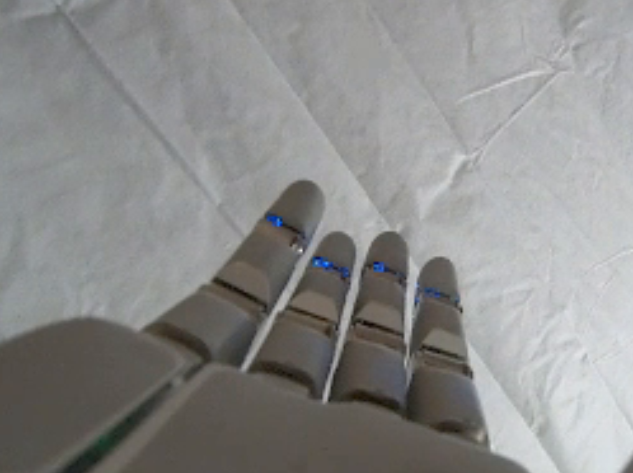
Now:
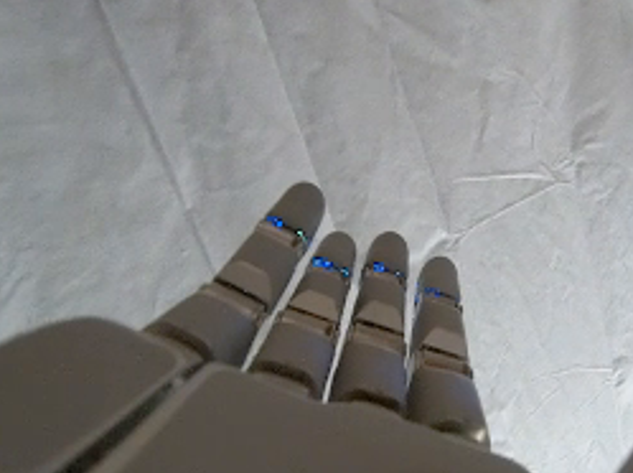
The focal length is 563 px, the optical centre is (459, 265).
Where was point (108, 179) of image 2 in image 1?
[137, 196]
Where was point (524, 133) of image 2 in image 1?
[513, 32]
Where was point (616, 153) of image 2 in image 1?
[609, 24]
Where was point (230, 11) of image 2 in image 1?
out of view
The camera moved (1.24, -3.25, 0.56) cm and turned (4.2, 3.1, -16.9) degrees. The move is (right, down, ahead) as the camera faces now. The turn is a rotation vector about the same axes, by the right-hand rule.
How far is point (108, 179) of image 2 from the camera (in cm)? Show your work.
Match in image 1: (137, 196)
Lens distortion: small, but non-square pixels can throw off triangulation
Depth by eye: about 42.7 cm
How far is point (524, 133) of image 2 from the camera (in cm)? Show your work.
Match in image 1: (513, 32)
Lens distortion: small, but non-square pixels can throw off triangulation
Depth by eye: about 64.8 cm
